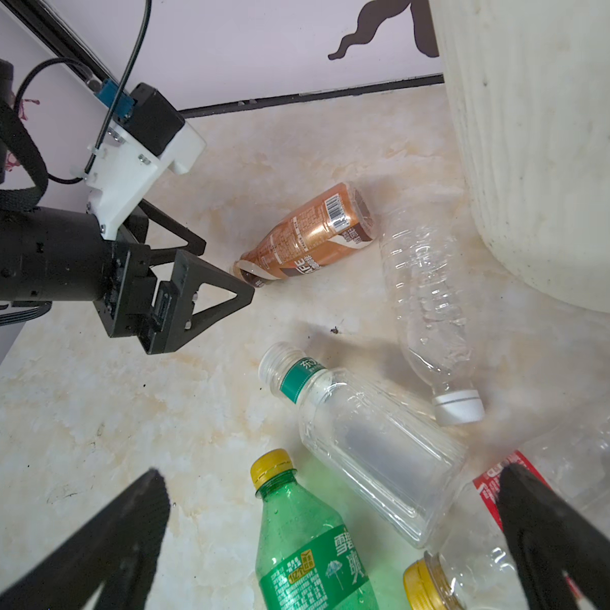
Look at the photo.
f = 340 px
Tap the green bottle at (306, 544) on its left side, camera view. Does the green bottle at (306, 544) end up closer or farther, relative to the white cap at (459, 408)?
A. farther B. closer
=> B.
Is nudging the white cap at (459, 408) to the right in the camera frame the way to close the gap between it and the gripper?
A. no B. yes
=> A.
